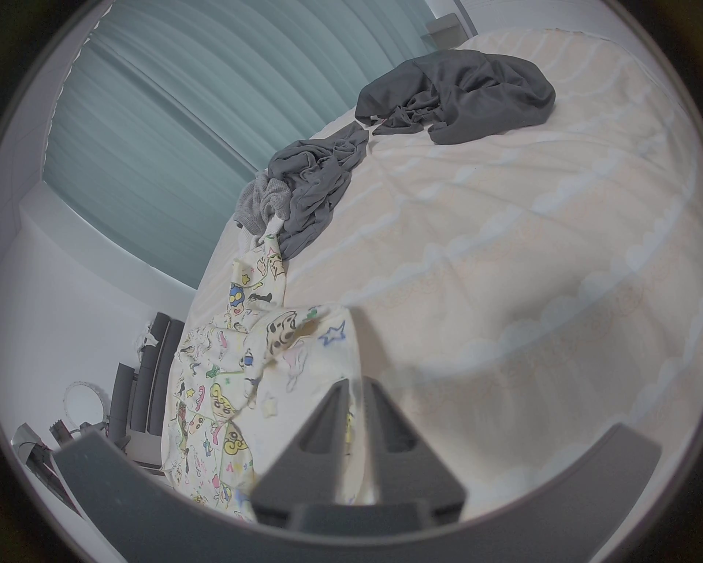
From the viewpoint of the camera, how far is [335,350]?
119 mm

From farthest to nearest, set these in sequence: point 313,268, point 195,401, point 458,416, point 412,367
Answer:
1. point 195,401
2. point 313,268
3. point 412,367
4. point 458,416

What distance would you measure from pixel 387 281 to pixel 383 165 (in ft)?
0.660

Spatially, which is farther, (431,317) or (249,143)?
(249,143)

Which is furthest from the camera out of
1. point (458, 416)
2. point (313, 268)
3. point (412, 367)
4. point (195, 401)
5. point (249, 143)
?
point (249, 143)

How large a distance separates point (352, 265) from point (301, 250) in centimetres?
11.4

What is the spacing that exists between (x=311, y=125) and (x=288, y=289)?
1306 millimetres

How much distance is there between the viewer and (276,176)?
271mm

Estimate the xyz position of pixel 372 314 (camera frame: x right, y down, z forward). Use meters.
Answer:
(0.017, 0.027, 0.152)

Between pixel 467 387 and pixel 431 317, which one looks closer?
pixel 467 387

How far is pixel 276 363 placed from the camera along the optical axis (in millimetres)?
143

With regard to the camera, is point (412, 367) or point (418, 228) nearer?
point (412, 367)

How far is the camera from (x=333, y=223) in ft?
0.856

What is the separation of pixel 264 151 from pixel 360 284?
4.652 feet

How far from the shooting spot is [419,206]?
0.176 m

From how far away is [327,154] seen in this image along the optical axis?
12.51 inches

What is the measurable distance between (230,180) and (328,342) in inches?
62.71

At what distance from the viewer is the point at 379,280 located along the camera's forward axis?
16.4 cm

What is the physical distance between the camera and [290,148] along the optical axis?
0.948 feet

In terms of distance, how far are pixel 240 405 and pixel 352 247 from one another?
8.21 inches

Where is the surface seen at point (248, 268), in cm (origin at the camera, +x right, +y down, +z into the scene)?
(-19.2, -2.6, 32.7)

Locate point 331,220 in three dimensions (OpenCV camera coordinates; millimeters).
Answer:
(-29, -89, 268)

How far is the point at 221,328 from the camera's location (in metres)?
0.279
